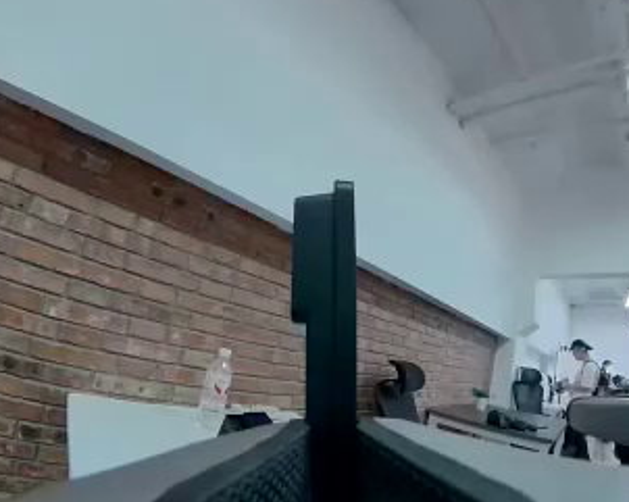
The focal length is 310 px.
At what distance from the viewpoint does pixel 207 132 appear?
0.882m

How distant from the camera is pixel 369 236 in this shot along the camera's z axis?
135.4 cm

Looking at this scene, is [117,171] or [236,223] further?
[236,223]

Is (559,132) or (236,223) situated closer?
(236,223)

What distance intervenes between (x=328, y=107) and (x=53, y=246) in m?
1.074

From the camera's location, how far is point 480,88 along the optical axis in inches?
87.12

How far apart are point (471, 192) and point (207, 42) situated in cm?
200.7

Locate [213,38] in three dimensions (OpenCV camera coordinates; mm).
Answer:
(-325, -683, 889)

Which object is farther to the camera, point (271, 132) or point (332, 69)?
point (332, 69)

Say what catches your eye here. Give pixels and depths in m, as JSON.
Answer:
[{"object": "handset", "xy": [325, 361], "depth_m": 0.107}]

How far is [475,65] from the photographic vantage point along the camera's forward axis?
6.663ft

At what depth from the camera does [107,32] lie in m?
0.676

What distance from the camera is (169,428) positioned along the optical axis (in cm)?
70.9

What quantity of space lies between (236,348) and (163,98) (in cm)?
82.3

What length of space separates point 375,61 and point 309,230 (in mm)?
1719

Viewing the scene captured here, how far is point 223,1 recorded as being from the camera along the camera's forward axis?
90.7 centimetres

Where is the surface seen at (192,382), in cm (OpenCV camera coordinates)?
(-39.8, 42.2, 93.7)

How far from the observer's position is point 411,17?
1810 mm
